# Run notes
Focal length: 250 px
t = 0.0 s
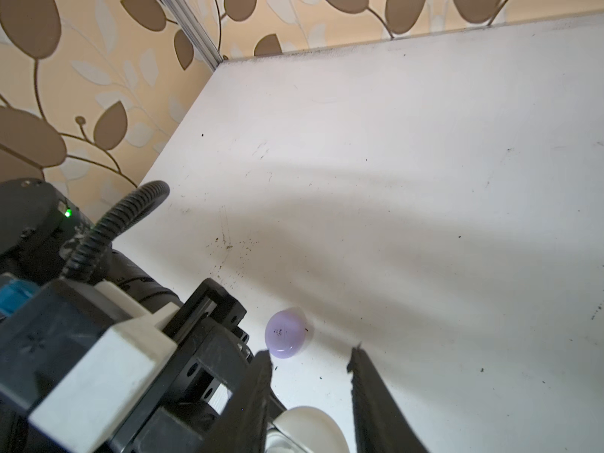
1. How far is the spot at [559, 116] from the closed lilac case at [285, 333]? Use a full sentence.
Measured in 3D, the distance from the spot at [559, 116] to the closed lilac case at [285, 333] is 40.2 cm.
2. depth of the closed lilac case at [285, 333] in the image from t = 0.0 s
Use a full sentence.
Relative to the camera, the closed lilac case at [285, 333] in the image from t = 0.0 s sits at a depth of 29.3 cm.
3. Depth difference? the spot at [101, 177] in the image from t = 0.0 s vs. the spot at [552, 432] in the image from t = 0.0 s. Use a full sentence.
The spot at [101, 177] in the image from t = 0.0 s is farther from the camera than the spot at [552, 432] in the image from t = 0.0 s by 40.6 cm.
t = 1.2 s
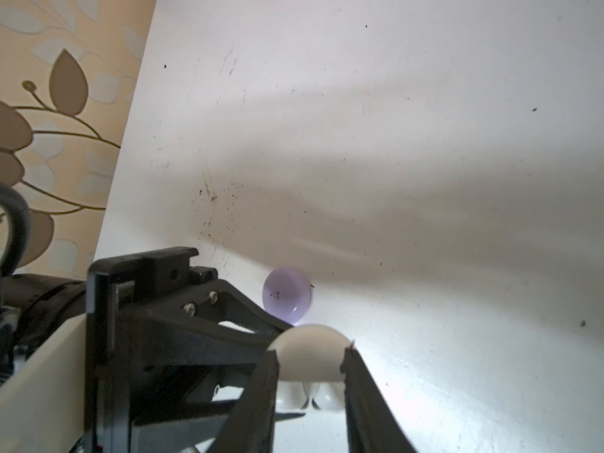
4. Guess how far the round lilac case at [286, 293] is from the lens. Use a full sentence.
The z-distance from the camera to the round lilac case at [286, 293] is 22.6 cm.
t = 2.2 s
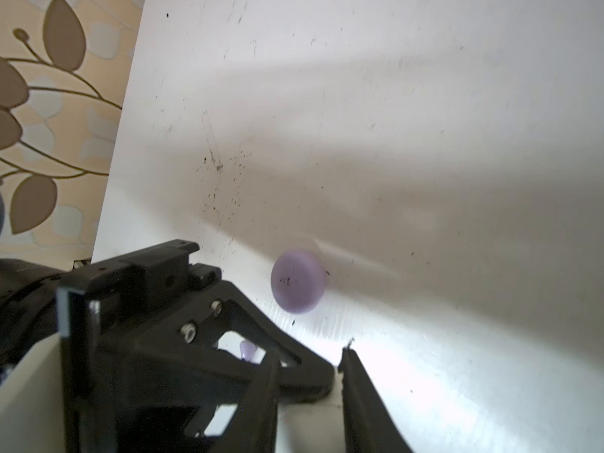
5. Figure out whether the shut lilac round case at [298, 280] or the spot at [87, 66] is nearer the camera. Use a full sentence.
Of the shut lilac round case at [298, 280] and the spot at [87, 66], the one nearer the lens is the shut lilac round case at [298, 280].
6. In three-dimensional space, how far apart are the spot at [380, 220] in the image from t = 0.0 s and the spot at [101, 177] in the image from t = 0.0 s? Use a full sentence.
Taking depth into account, the spot at [380, 220] in the image from t = 0.0 s and the spot at [101, 177] in the image from t = 0.0 s are 63.7 cm apart.
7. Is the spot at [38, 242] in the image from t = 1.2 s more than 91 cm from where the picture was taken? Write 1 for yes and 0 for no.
0
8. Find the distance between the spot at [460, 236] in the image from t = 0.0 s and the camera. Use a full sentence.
Seen from the camera, the spot at [460, 236] in the image from t = 0.0 s lies at a depth of 28.0 cm.
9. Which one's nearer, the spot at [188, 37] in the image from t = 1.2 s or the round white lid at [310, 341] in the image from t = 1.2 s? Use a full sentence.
Of the round white lid at [310, 341] in the image from t = 1.2 s and the spot at [188, 37] in the image from t = 1.2 s, the one nearer the lens is the round white lid at [310, 341] in the image from t = 1.2 s.
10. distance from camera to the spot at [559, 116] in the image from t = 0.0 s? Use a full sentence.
The estimated depth of the spot at [559, 116] in the image from t = 0.0 s from the camera is 29.0 cm.
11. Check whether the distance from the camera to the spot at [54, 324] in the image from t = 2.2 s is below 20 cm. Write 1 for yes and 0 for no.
1
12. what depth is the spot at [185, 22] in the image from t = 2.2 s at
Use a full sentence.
The camera is separated from the spot at [185, 22] in the image from t = 2.2 s by 37.9 cm.
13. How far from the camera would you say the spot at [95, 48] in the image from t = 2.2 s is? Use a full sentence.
The spot at [95, 48] in the image from t = 2.2 s has a depth from the camera of 49.6 cm.
